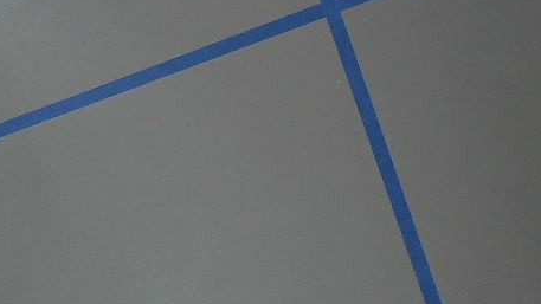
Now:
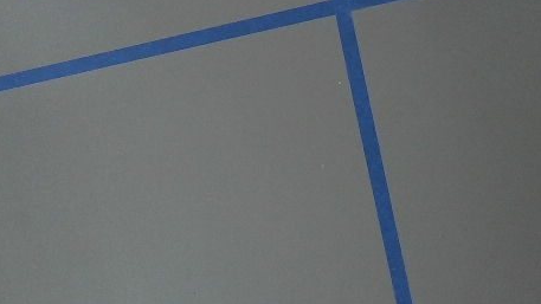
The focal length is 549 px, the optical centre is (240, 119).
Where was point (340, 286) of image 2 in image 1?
[363, 278]
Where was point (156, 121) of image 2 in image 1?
[169, 140]
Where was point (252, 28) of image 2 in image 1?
[248, 41]
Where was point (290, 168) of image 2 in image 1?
[301, 170]
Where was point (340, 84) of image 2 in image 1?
[338, 83]
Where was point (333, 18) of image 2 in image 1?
[324, 21]
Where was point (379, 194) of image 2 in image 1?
[390, 185]
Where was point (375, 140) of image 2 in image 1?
[380, 133]
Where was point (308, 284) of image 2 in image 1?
[332, 279]
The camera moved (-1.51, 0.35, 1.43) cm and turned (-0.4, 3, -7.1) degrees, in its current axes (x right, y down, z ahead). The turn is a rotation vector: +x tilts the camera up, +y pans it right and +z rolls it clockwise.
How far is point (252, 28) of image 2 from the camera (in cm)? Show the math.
Same point in image 1: (248, 41)
Lens distortion: small
Without the rotation = (248, 41) rotated by (0.4, -3, 7.1) degrees = (229, 37)
Disparity in x = 229 - 252 = -23 px
Pixels from centre = 229 - 240 = -11 px
Depth = (focal length * move right - pixels from centre * move ahead) / disparity = (549 * (-1.51) - (-11) * 1.43) / (-23) = (-828.99 - (-15.73)) / (-23) = -813.26 / (-23) = 35.4 cm
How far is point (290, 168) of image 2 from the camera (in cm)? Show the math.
Same point in image 1: (301, 170)
Lens distortion: small
Without the rotation = (301, 170) rotated by (0.4, -3, 7.1) degrees = (266, 171)
Disparity in x = 266 - 290 = -24 px
Pixels from centre = 266 - 240 = 26 px
Depth = (focal length * move right - pixels from centre * move ahead) / disparity = (549 * (-1.51) - 26 * 1.43) / (-24) = (-828.99 - 37.18) / (-24) = -866.17 / (-24) = 36.1 cm
